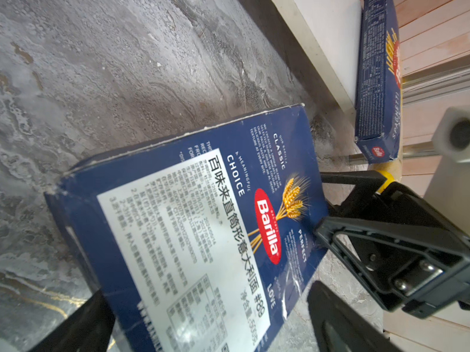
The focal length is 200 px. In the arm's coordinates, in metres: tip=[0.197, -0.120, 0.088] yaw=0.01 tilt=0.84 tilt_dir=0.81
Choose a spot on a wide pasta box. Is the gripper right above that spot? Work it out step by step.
Wide pasta box: pixel (379, 89)
Going straight down, the gripper lands at: (205, 292)
Gap right in the picture ≈ 0.279 m
Gap up in the picture ≈ 0.184 m
Picture right, in the arm's axes = (cos(yaw), sin(yaw)) = (cos(0.01), sin(0.01)) = (1.000, 0.010)
Picture up, in the arm's axes = (-sin(yaw), cos(yaw)) = (-0.010, 1.000)
Move = gap right × picture right + gap up × picture up = 0.279 × (1.000, 0.010) + 0.184 × (-0.010, 1.000) = (0.277, 0.187) m
Goal = tip + move = (0.197, -0.120) + (0.277, 0.187) = (0.474, 0.067) m
Distance to move = √(0.277² + 0.187²) = 0.334 m
Lined up (within 0.02 m)? 0.334 ≥ 0.02, so no
